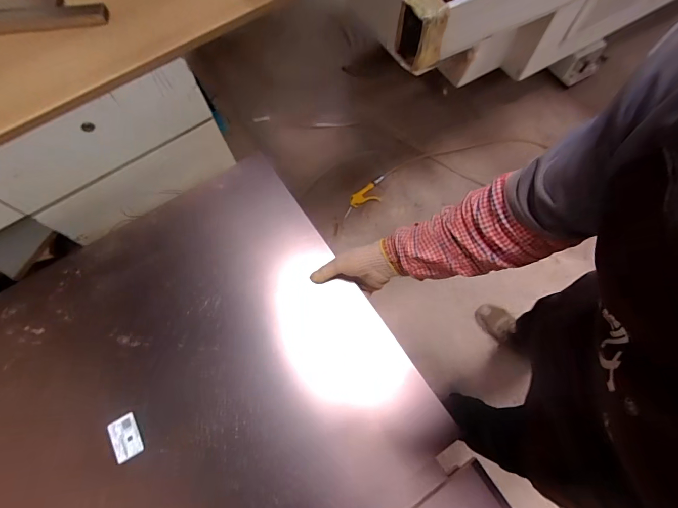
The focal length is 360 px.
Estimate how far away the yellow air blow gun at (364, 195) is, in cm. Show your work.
Opposite edges: (385, 174), (345, 218)
True size ≈ 24.1 cm
Apparent size = sqrt((385 - 345)^2 + (218 - 174)^2) = 59 px
Distance from the camera = focal length * true size / apparent size = 360 * 24.1 / 59 = 147.1 cm
